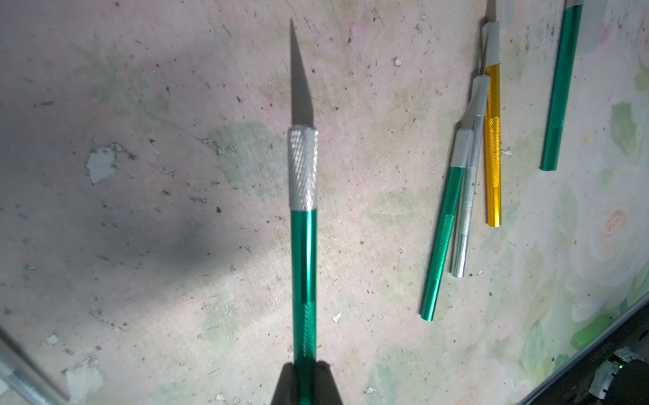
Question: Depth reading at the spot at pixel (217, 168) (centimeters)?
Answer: ~11.3 cm

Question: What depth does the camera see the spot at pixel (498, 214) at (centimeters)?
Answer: ~18.0 cm

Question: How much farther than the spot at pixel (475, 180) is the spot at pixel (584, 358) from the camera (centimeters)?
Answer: ~10.3 cm

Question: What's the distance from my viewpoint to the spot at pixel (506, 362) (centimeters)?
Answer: ~22.6 cm

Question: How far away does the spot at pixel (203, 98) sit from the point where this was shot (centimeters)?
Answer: ~10.7 cm

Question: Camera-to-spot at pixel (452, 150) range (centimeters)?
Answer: ~16.5 cm

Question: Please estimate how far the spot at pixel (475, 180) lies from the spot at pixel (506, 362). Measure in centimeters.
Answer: ~16.1 cm

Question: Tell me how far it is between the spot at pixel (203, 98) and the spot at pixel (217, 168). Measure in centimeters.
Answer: ~2.7 cm

